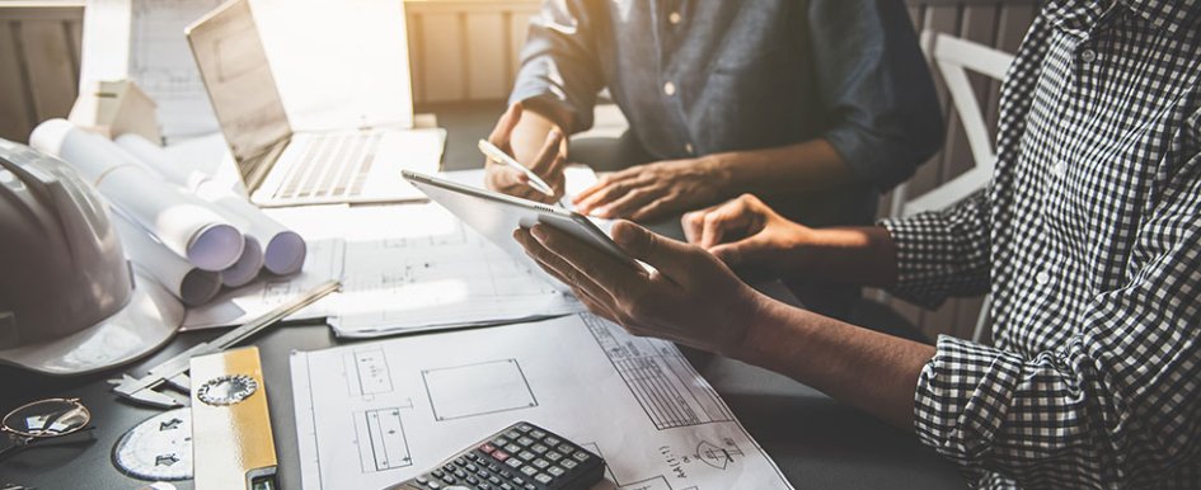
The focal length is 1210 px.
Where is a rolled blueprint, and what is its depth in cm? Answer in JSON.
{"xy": [144, 196], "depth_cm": 129.3}
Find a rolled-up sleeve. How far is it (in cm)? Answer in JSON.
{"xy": [943, 251], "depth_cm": 144.2}
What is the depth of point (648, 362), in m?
1.132
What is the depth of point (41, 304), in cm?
109.8
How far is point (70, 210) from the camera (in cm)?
111.4
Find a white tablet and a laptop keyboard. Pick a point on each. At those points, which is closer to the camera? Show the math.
White tablet: pixel (511, 216), depth ≈ 109.1 cm
Laptop keyboard: pixel (331, 166), depth ≈ 170.3 cm
Depths: 109.1 < 170.3
Closer to the camera: white tablet
